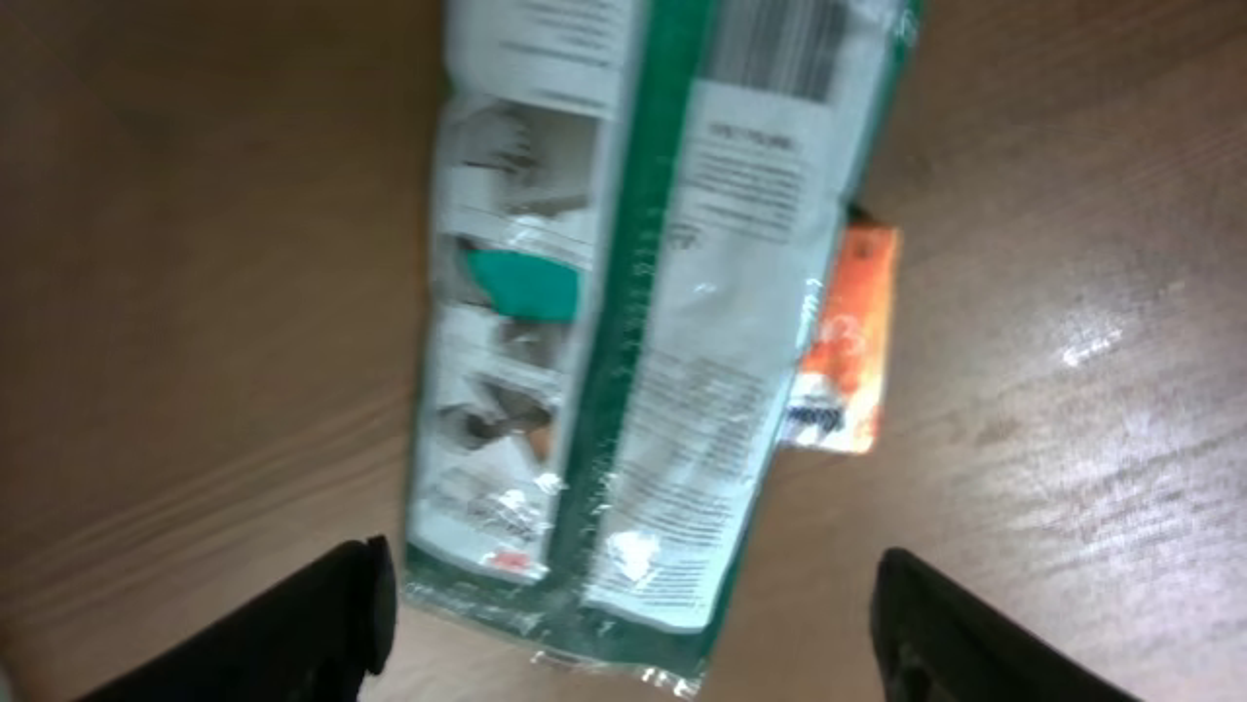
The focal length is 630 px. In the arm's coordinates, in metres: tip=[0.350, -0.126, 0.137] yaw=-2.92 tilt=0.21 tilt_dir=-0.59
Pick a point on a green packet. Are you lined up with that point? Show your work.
Green packet: pixel (659, 123)
Spot straight below the gripper: (670, 357)
Offset right in the picture ≈ -0.005 m
Offset up in the picture ≈ 0.072 m
Picture right, in the arm's axes = (cos(yaw), sin(yaw)) = (cos(-2.92), sin(-2.92)) = (-0.976, -0.220)
Picture up, in the arm's axes = (-sin(yaw), cos(yaw)) = (0.220, -0.976)
Move = offset right · picture right + offset up · picture up = -0.005 · (-0.976, -0.220) + 0.072 · (0.220, -0.976) = (0.021, -0.069) m
Target = tip + move = (0.350, -0.126) + (0.021, -0.069) = (0.371, -0.195) m
Length of the move = √(0.021² + (-0.069)²) = 0.072 m
Lined up (within 0.02 m)? 0.072 ≥ 0.02, so no
